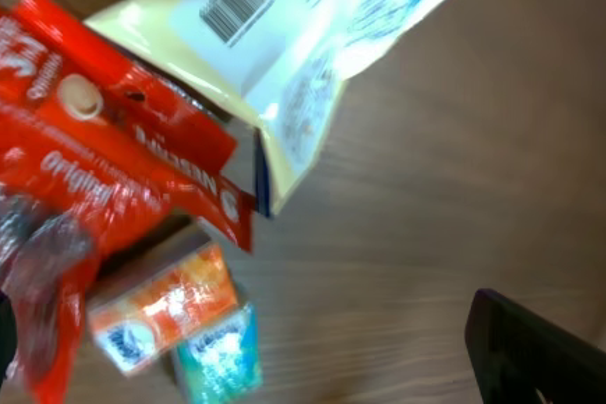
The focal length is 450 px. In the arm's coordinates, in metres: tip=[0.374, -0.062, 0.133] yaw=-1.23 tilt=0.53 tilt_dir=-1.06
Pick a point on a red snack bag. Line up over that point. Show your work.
Red snack bag: at (53, 190)
Spot straight below the gripper: (112, 159)
Error right in the picture ≈ -0.023 m
Error up in the picture ≈ -0.008 m
Picture right, in the arm's axes = (cos(yaw), sin(yaw)) = (cos(-1.23), sin(-1.23)) = (0.334, -0.942)
Picture up, in the arm's axes = (-sin(yaw), cos(yaw)) = (0.942, 0.334)
Move = error right × picture right + error up × picture up = -0.023 × (0.334, -0.942) + (-0.008) × (0.942, 0.334) = (-0.015, 0.019) m
Goal = tip + move = (0.374, -0.062) + (-0.015, 0.019) = (0.359, -0.043) m
Length of the move = √((-0.015)² + 0.019²) = 0.024 m
Lined up already (within 0.02 m)? 0.024 ≥ 0.02, so no
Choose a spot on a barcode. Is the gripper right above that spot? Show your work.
Barcode: at (233, 6)
Spot straight below the gripper: (112, 159)
Error right in the picture ≈ 0.051 m
Error up in the picture ≈ 0.056 m
Picture right, in the arm's axes = (cos(yaw), sin(yaw)) = (cos(-1.23), sin(-1.23)) = (0.334, -0.942)
Picture up, in the arm's axes = (-sin(yaw), cos(yaw)) = (0.942, 0.334)
Move = error right × picture right + error up × picture up = 0.051 × (0.334, -0.942) + 0.056 × (0.942, 0.334) = (0.070, -0.029) m
Goal = tip + move = (0.374, -0.062) + (0.070, -0.029) = (0.444, -0.091) m
Length of the move = √(0.070² + (-0.029)²) = 0.076 m
Lined up (within 0.02 m)? 0.076 ≥ 0.02, so no
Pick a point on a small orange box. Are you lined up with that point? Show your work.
Small orange box: at (165, 297)
Spot straight below the gripper: (112, 159)
Error right in the picture ≈ 0.022 m
Error up in the picture ≈ -0.083 m
Picture right, in the arm's axes = (cos(yaw), sin(yaw)) = (cos(-1.23), sin(-1.23)) = (0.334, -0.942)
Picture up, in the arm's axes = (-sin(yaw), cos(yaw)) = (0.942, 0.334)
Move = error right × picture right + error up × picture up = 0.022 × (0.334, -0.942) + (-0.083) × (0.942, 0.334) = (-0.071, -0.048) m
Goal = tip + move = (0.374, -0.062) + (-0.071, -0.048) = (0.303, -0.110) m
Length of the move = √((-0.071)² + (-0.048)²) = 0.086 m
Lined up (within 0.02 m)? 0.086 ≥ 0.02, so no
